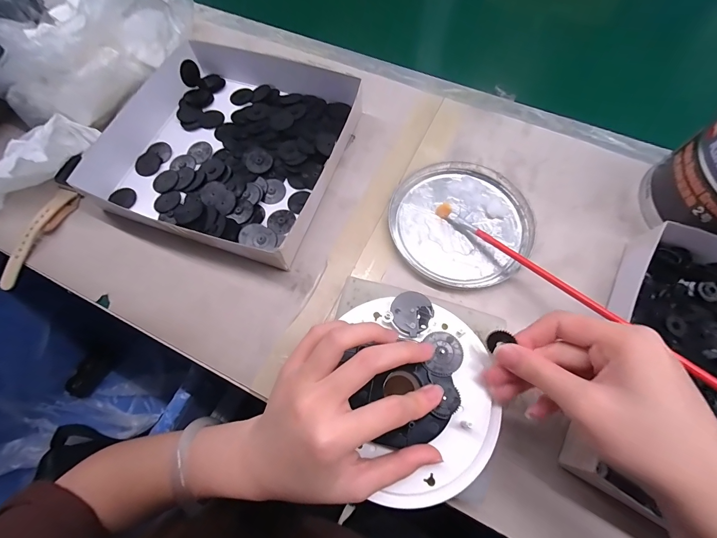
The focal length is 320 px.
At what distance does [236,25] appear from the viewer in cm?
42.1

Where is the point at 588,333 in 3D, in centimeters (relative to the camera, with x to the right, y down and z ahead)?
(12.1, 3.4, 17.1)

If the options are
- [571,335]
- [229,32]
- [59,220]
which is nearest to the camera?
[571,335]

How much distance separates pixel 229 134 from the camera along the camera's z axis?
0.347 meters

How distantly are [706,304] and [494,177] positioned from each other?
196 mm

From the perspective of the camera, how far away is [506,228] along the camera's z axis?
0.302 m

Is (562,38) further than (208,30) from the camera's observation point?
Yes

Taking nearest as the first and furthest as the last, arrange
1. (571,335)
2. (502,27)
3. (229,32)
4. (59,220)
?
(571,335)
(59,220)
(229,32)
(502,27)

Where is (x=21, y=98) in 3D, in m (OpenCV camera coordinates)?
(-0.325, -0.164, 0.311)

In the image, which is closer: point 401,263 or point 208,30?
point 401,263

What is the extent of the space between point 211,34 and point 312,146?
0.228m

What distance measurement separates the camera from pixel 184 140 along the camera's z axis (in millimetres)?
346

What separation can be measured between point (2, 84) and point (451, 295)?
18.26 inches

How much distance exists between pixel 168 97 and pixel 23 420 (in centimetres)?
70.5

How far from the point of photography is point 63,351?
0.623m

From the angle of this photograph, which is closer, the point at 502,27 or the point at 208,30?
the point at 208,30

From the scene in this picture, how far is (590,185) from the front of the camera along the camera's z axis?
31.8 cm

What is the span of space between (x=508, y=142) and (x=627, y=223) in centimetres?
13.4

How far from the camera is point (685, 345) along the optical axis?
0.825 feet

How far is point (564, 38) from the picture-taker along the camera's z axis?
0.638 m

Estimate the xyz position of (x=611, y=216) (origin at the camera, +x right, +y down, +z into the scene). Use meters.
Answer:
(0.238, -0.049, 0.306)

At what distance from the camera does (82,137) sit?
0.312m
